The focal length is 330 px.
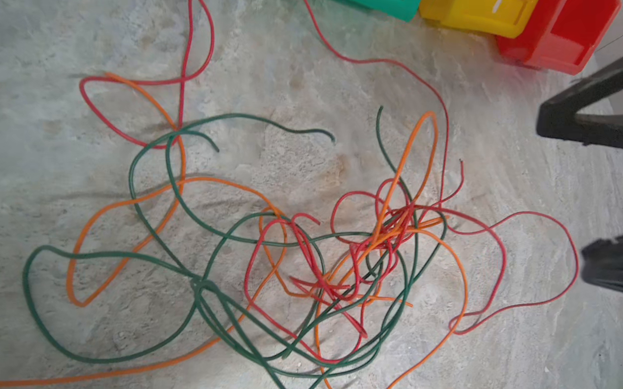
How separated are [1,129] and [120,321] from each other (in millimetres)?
90

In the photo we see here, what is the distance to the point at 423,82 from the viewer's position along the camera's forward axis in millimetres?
301

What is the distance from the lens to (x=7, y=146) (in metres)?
0.15

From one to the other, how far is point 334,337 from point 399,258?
0.244ft

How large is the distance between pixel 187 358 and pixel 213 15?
184 mm

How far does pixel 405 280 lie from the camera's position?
0.23 meters

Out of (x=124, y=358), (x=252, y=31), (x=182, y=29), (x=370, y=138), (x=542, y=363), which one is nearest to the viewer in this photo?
(x=124, y=358)

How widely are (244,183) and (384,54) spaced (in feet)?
0.54

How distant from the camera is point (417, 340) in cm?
22.1

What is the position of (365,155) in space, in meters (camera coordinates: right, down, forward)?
(0.040, -0.025, 0.246)

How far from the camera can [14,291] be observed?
0.447 ft

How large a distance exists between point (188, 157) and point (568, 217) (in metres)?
0.41

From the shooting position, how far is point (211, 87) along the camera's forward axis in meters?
0.20

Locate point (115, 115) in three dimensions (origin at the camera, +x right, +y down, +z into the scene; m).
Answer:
(-0.095, -0.034, 0.176)

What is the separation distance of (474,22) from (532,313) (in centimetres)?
25.2

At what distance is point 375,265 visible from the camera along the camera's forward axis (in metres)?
0.22

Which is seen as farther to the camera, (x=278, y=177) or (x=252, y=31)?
(x=252, y=31)

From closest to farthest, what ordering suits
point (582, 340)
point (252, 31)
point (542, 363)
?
point (252, 31) < point (542, 363) < point (582, 340)

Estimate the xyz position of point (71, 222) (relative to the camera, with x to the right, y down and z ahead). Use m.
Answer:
(-0.106, 0.013, 0.153)

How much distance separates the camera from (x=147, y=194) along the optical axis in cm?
17.1

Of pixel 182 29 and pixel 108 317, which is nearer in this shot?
pixel 108 317

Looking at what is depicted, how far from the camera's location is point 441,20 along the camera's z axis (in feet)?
0.98

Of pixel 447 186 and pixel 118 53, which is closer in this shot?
pixel 118 53
